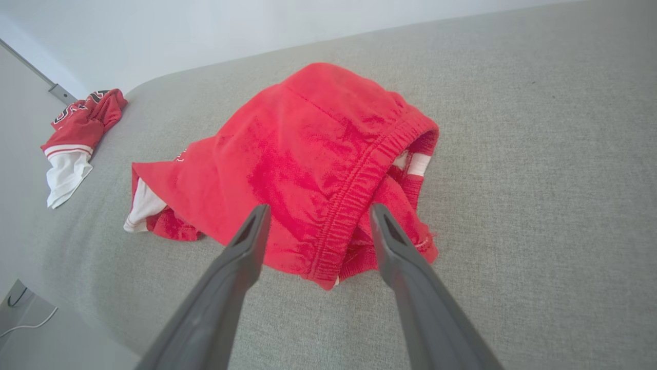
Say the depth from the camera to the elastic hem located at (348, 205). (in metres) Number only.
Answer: 0.143
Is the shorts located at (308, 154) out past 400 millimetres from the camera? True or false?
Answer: False
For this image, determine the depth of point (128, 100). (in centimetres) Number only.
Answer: 51.0
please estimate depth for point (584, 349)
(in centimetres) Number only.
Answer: 12.5
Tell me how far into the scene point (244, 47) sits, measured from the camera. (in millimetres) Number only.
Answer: 604
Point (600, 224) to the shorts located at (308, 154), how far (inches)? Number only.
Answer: 7.2
